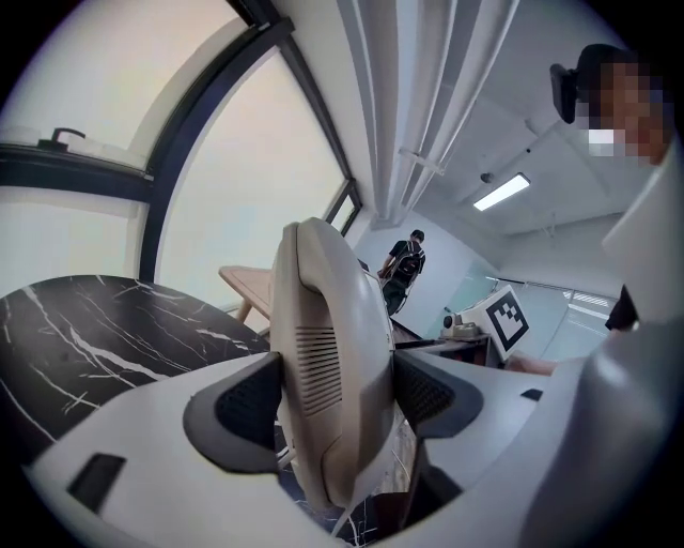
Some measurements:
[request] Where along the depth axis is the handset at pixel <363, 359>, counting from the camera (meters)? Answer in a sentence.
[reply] The z-distance from the camera to the handset at pixel <363, 359> is 0.09 meters.
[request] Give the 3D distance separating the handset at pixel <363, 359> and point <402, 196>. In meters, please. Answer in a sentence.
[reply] The actual distance between the handset at pixel <363, 359> and point <402, 196> is close to 2.40 meters.
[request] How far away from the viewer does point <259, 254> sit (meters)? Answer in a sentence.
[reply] From where the picture was taken, point <259, 254> is about 1.24 meters away.
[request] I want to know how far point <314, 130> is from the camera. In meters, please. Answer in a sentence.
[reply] Seen from the camera, point <314, 130> lies at a depth of 0.93 meters.
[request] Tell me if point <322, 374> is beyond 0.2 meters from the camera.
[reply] No
